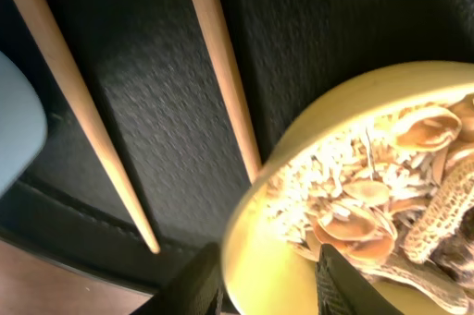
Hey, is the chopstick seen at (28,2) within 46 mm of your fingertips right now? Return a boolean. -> false
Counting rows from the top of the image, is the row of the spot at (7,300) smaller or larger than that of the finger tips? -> larger
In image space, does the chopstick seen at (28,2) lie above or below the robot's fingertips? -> above
